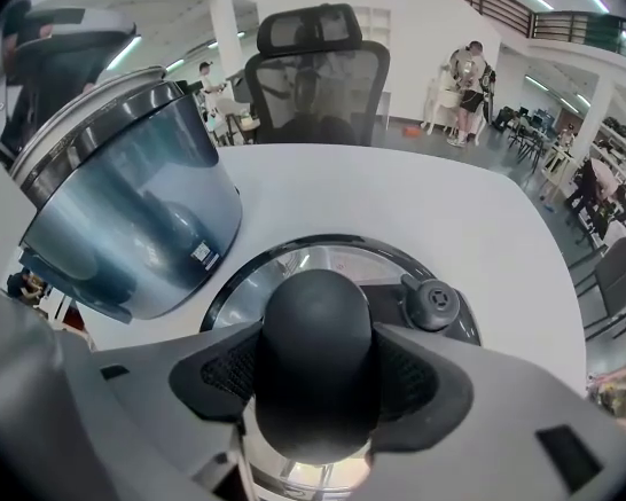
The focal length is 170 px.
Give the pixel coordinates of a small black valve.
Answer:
(435, 303)

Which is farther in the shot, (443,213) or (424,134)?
(424,134)

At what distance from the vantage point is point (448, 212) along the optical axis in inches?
8.39

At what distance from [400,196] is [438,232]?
0.260 feet

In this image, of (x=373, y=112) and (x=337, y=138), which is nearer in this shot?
(x=373, y=112)

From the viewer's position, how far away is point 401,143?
6.414ft

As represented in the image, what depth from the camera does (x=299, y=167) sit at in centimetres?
30.7

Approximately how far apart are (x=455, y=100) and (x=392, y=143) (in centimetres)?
146.3

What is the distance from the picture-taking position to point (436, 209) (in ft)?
0.719

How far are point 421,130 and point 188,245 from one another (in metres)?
3.476

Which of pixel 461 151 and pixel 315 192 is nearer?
pixel 315 192

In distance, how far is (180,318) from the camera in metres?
0.161

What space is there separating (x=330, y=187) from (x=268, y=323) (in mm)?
227

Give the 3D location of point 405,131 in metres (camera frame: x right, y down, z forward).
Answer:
(1.460, -1.878, 2.174)

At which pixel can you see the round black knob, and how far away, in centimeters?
(318,328), 9.3 centimeters

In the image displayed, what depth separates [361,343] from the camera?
0.301 feet

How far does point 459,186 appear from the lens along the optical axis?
24.1cm

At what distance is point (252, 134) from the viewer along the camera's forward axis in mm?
1910

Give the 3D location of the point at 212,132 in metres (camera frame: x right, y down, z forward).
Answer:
(-1.311, -1.494, 1.773)
